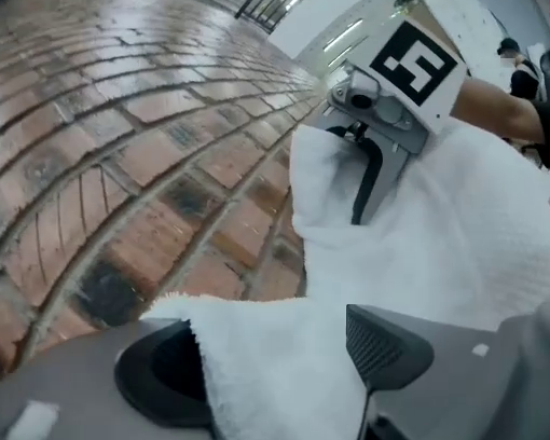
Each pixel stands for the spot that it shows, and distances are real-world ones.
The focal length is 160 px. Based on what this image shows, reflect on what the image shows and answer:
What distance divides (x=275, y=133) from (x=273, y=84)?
1.132 feet

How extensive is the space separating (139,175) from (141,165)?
11 mm

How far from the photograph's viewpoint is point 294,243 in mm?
201

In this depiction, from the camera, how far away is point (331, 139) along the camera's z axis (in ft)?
0.490

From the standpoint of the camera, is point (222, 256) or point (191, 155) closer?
point (222, 256)

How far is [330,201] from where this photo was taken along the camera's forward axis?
17.8 centimetres

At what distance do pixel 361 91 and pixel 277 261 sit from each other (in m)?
0.189

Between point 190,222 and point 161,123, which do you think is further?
point 161,123

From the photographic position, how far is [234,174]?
0.187 metres

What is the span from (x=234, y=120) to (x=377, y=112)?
0.204m

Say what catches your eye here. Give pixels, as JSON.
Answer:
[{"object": "cloth", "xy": [265, 390]}]

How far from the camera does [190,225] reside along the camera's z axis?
127 millimetres

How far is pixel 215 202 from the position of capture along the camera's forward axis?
0.504 ft

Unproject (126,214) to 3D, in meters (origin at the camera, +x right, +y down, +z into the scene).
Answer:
(-0.110, -0.006, 0.098)

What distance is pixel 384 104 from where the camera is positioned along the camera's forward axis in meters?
0.120

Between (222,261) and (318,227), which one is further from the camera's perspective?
(318,227)

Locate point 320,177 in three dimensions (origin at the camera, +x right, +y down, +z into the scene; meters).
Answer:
(0.047, -0.045, 0.164)

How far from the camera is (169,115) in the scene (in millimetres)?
160
